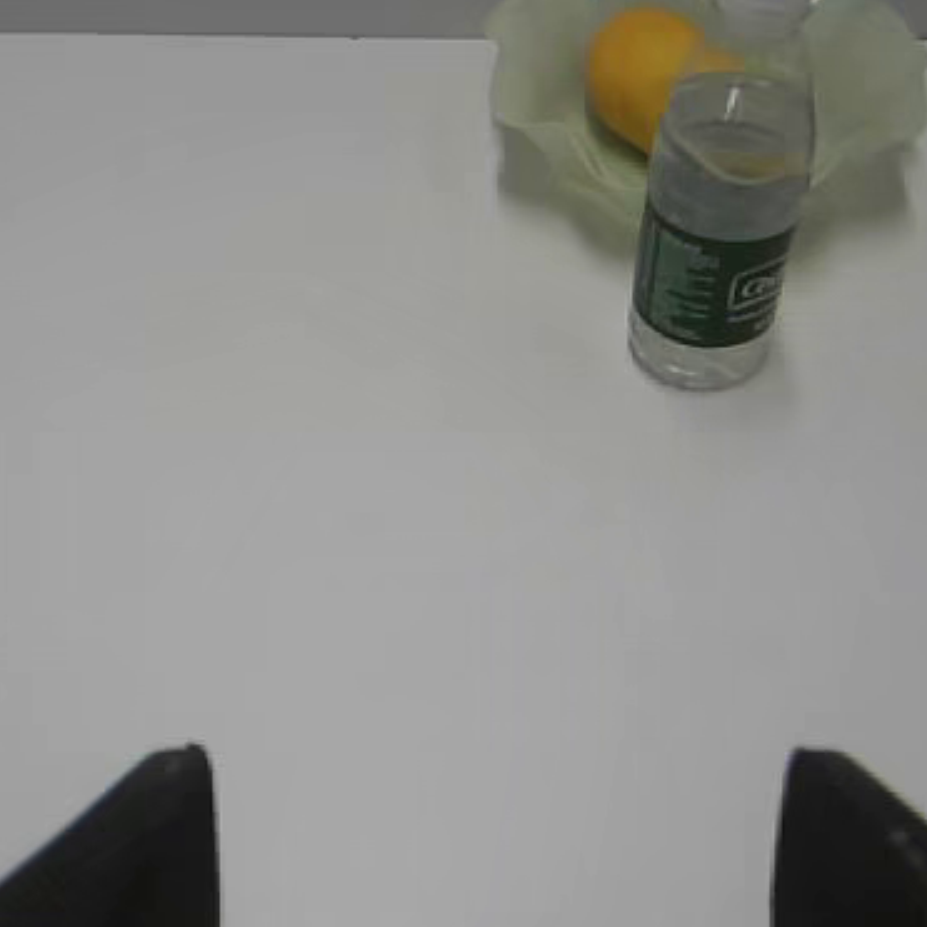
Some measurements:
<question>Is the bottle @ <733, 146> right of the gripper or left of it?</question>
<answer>Right.</answer>
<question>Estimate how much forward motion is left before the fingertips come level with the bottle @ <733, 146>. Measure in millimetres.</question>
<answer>349mm.</answer>
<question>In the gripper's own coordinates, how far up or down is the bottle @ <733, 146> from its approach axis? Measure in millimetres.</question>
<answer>Up 37mm.</answer>
